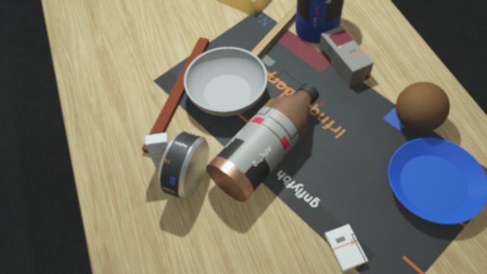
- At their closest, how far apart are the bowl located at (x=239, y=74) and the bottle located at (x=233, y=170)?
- 0.6 inches.
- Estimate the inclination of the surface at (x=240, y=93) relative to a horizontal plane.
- 0°.
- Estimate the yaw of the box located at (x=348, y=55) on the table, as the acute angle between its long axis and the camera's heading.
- 22°.
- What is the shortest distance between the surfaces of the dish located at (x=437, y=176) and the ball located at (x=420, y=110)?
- 0.3 inches.
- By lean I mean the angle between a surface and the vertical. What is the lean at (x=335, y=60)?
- 0°.
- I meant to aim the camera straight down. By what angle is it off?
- 33°.
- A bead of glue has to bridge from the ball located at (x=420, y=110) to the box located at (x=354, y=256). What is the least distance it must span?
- 6.5 inches.
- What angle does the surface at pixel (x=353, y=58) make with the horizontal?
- 0°.
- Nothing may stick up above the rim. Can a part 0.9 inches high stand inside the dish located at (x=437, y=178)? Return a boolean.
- False
